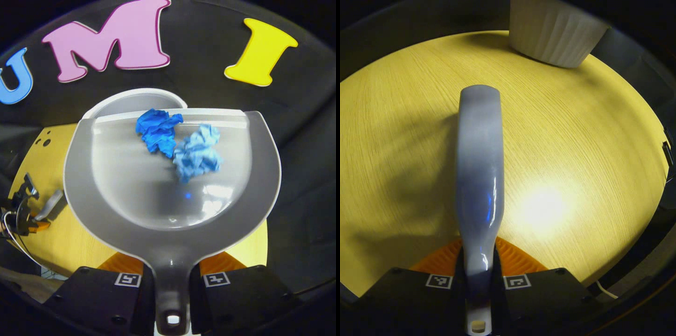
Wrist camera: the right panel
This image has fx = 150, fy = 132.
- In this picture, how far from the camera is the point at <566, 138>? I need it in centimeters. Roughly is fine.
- About 18 centimeters from the camera.
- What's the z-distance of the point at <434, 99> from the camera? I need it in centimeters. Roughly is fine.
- Its depth is about 15 centimeters.
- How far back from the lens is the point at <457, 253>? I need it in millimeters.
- 93 millimeters.
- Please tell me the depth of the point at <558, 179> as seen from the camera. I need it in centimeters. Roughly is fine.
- Roughly 16 centimeters from the viewpoint.
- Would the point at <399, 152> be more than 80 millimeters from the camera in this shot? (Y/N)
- Y
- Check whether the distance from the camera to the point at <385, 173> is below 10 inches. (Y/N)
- Y
